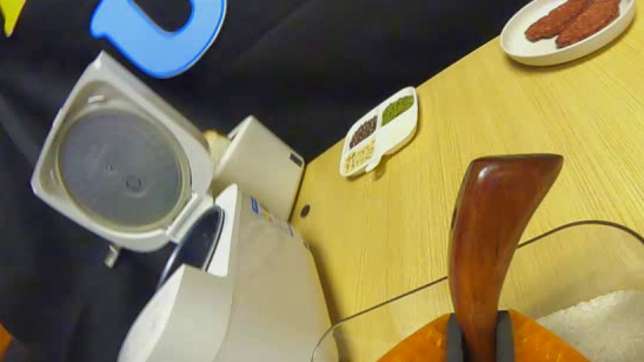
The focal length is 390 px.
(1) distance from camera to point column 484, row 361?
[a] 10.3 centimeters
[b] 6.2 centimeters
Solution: [a] 10.3 centimeters
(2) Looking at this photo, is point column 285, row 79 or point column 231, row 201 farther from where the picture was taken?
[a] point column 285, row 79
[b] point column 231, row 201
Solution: [a] point column 285, row 79
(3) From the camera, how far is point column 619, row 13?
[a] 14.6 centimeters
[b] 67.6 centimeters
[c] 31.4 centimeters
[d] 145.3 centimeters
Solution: [c] 31.4 centimeters
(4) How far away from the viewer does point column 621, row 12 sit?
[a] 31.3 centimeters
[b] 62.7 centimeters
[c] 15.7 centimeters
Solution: [a] 31.3 centimeters
